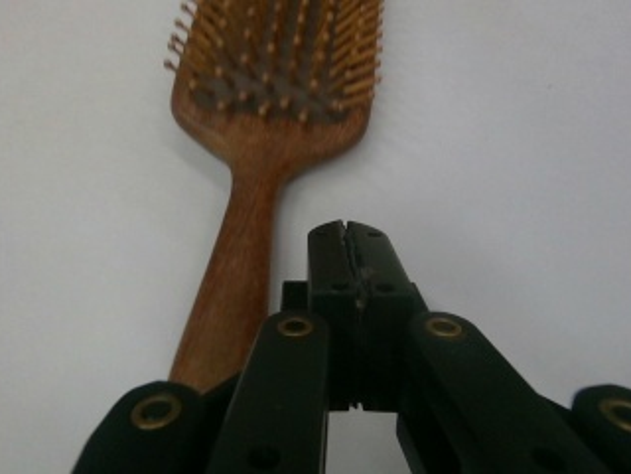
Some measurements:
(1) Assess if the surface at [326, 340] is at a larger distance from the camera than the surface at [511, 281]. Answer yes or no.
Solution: no
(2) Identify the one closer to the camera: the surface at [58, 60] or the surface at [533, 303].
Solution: the surface at [533, 303]
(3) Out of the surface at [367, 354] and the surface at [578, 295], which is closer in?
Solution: the surface at [367, 354]
